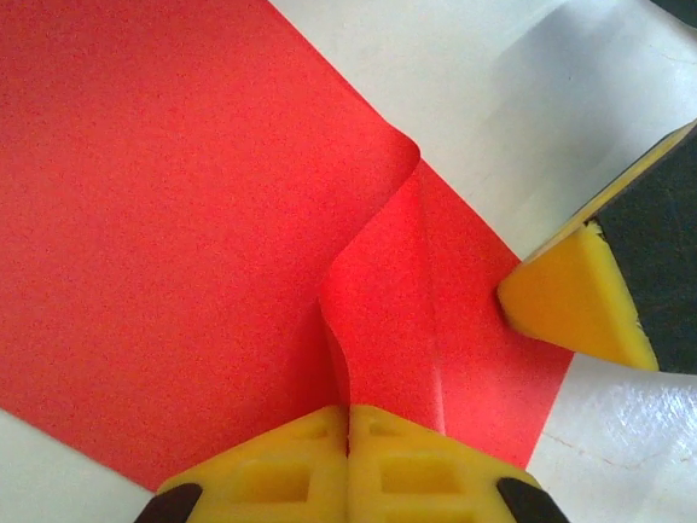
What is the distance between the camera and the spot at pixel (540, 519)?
5.6 cm
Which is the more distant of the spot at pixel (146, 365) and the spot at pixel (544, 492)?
the spot at pixel (146, 365)
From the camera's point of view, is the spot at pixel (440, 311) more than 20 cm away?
no
